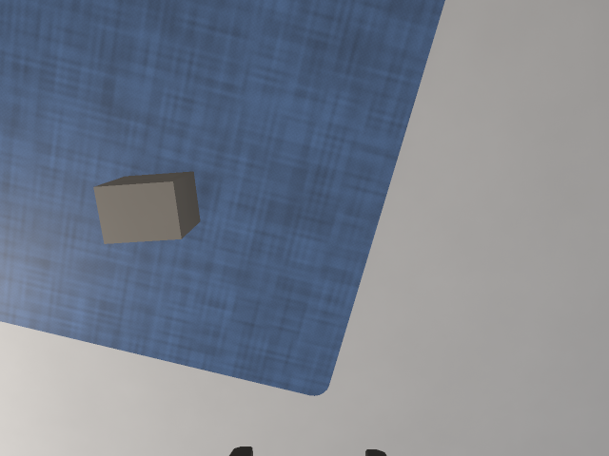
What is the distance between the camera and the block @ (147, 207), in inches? Around 11.0 in.
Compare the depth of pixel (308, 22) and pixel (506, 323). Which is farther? Pixel (506, 323).
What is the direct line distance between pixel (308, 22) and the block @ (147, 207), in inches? Around 6.1 in.
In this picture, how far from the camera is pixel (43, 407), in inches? Around 14.7 in.
